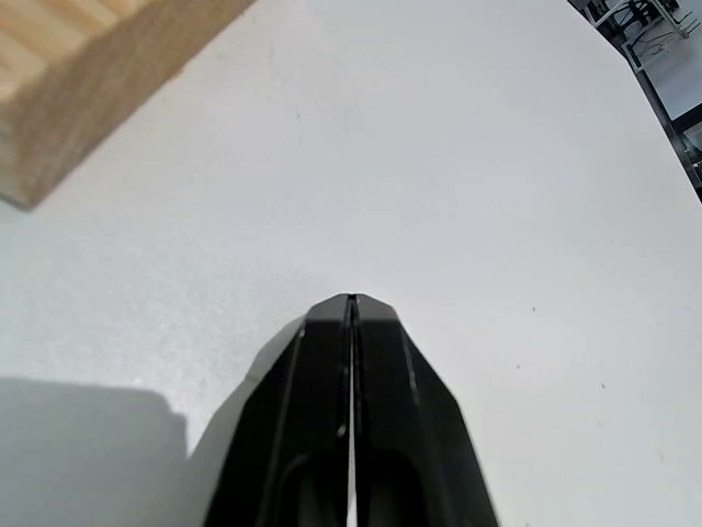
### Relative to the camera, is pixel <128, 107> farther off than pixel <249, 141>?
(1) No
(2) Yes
(1) No

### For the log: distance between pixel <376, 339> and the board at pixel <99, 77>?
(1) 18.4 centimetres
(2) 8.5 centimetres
(2) 8.5 centimetres

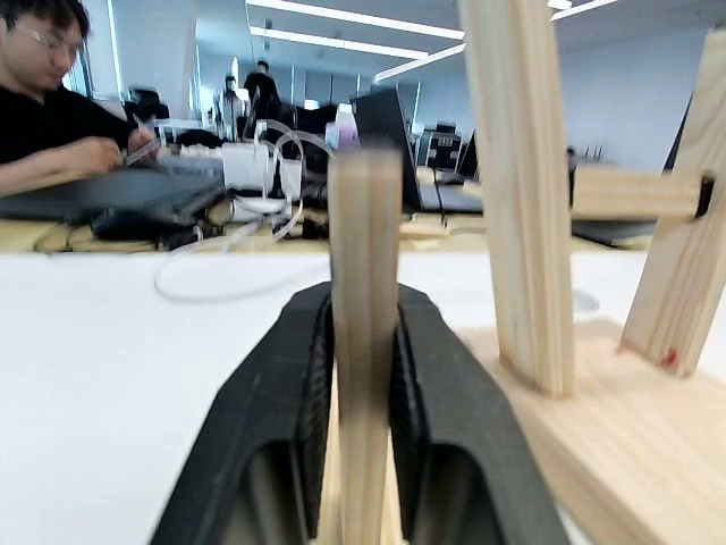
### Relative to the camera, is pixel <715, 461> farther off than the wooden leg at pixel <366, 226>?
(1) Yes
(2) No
(1) Yes

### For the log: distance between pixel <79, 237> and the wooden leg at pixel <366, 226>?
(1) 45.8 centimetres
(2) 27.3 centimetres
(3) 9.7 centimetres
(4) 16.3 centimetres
(1) 45.8 centimetres

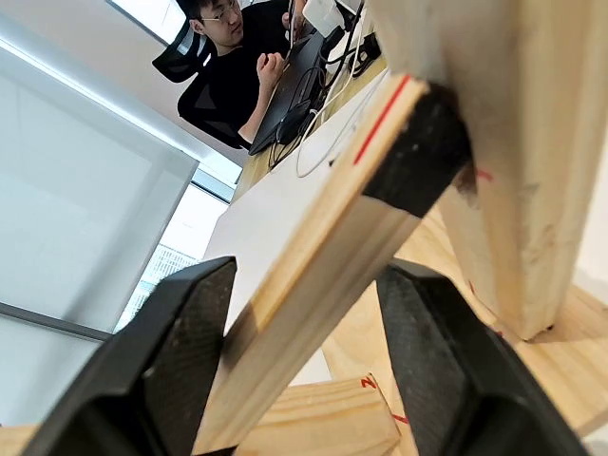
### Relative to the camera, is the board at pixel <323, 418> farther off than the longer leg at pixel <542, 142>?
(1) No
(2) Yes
(2) Yes

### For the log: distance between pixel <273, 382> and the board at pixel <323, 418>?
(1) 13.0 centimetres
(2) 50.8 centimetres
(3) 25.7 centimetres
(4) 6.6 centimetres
(4) 6.6 centimetres

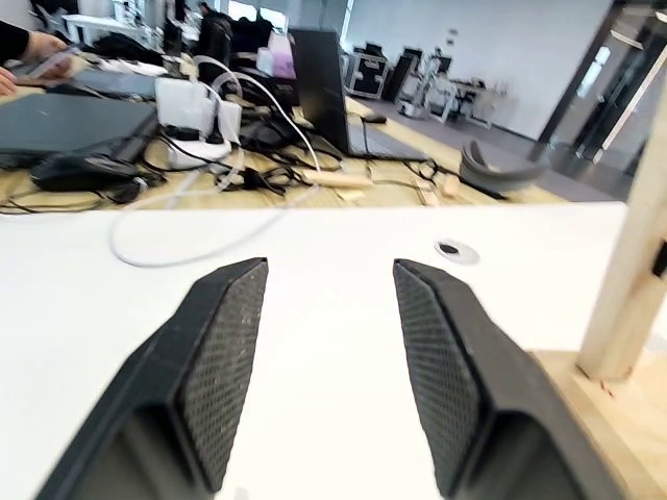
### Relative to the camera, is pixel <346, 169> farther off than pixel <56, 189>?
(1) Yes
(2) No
(1) Yes

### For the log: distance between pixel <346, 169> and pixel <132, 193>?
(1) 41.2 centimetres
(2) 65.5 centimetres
(1) 41.2 centimetres

